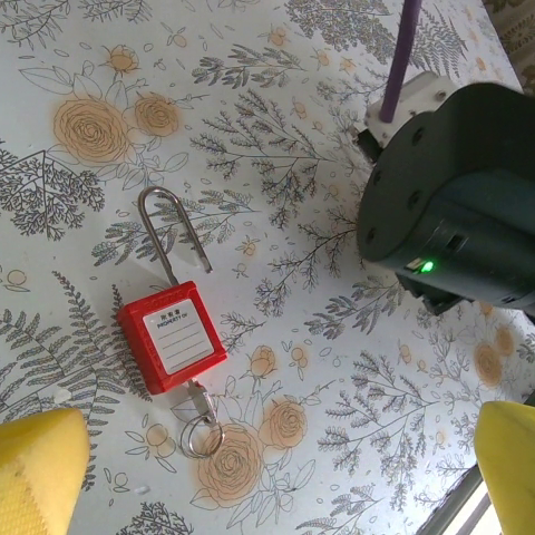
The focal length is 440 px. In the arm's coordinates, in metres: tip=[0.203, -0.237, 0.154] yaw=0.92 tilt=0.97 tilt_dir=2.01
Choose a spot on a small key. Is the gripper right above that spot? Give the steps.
Small key: at (197, 402)
Spot straight below the gripper: (115, 432)
Error right in the picture: about 0.039 m
Error up in the picture: about 0.015 m
Picture right, in the arm's axes = (cos(yaw), sin(yaw)) = (cos(0.92), sin(0.92)) = (0.606, 0.796)
Picture up, in the arm's axes = (-sin(yaw), cos(yaw)) = (-0.796, 0.606)
Move = error right * picture right + error up * picture up = 0.039 * (0.606, 0.796) + 0.015 * (-0.796, 0.606) = (0.012, 0.040) m
Target = tip + move = (0.203, -0.237) + (0.012, 0.040) = (0.215, -0.197) m
Length of the move = sqrt(0.012^2 + 0.040^2) = 0.042 m
Lined up (within 0.02 m)? 0.042 >= 0.02, so no
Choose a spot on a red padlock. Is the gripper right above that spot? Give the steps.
Red padlock: at (172, 338)
Spot straight below the gripper: (115, 432)
Error right in the picture: about 0.017 m
Error up in the picture: about 0.043 m
Picture right, in the arm's axes = (cos(yaw), sin(yaw)) = (cos(0.92), sin(0.92)) = (0.606, 0.796)
Picture up, in the arm's axes = (-sin(yaw), cos(yaw)) = (-0.796, 0.606)
Move = error right * picture right + error up * picture up = 0.017 * (0.606, 0.796) + 0.043 * (-0.796, 0.606) = (-0.024, 0.040) m
Target = tip + move = (0.203, -0.237) + (-0.024, 0.040) = (0.179, -0.197) m
Length of the move = sqrt((-0.024)^2 + 0.040^2) = 0.047 m
Lined up (within 0.02 m)? 0.047 >= 0.02, so no
